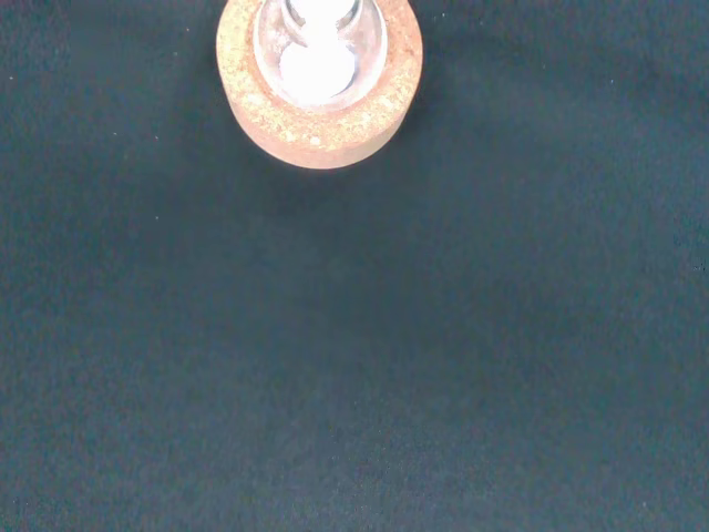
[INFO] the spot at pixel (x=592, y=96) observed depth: 11.6 inches.
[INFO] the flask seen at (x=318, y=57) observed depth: 9.6 inches.
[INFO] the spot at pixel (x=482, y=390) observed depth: 10.8 inches.
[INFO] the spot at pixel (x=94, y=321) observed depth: 10.5 inches.
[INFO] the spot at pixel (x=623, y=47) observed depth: 11.7 inches.
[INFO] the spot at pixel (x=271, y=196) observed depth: 10.9 inches.
